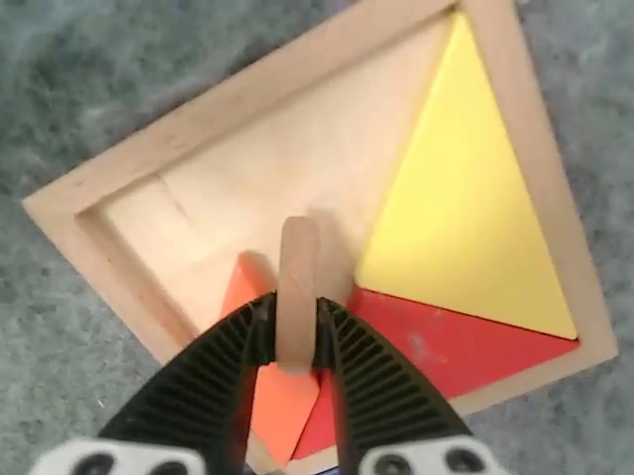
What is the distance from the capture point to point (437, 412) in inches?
3.35

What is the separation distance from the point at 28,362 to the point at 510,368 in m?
0.147

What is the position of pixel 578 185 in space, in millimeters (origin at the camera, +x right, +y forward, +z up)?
(71, 120, 12)

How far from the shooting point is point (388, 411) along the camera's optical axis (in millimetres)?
86

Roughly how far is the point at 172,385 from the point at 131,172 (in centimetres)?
5.3

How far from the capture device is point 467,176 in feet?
0.367

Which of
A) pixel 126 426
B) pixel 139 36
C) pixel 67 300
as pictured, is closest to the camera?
pixel 126 426

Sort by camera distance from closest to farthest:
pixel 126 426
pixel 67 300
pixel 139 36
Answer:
pixel 126 426 → pixel 139 36 → pixel 67 300

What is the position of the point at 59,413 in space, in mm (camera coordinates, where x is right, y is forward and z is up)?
(-82, 147, -59)

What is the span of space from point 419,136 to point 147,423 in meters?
0.085

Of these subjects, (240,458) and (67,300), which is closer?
(240,458)

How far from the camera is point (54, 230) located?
0.379 ft

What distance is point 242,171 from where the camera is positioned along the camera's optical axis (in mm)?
116

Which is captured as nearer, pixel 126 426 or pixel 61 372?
pixel 126 426

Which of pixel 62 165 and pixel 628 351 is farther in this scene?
pixel 628 351

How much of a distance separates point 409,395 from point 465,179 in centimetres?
5.4

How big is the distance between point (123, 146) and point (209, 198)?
2.4 cm

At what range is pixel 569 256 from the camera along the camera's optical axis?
12.1 centimetres

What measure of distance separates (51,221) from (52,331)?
40 mm

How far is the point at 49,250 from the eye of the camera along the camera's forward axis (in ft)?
0.410

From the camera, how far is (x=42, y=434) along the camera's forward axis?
0.495 ft

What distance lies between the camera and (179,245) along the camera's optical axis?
0.409ft

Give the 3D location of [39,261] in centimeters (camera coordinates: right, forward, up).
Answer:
(-7.6, 12.6, -0.8)
